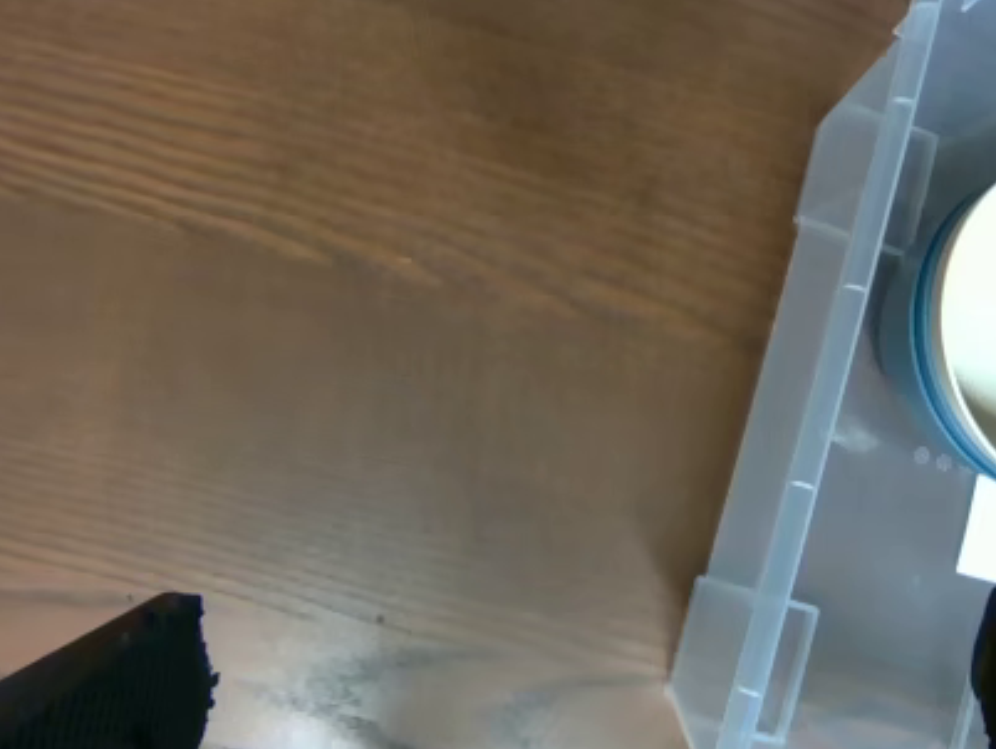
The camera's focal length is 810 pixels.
Query: By how much, and which way, is the container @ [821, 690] off to the side of the gripper? No need to be exact.
Result: 140 mm to the right.
Query: In the wrist camera's image, what's the vertical gap between the container and the gripper's pointing direction? No need to be exact.
Result: 298 mm down.
Query: Along the approach vector, what's the offset from the TCP to the container? No need to be exact.
Result: ~248 mm.
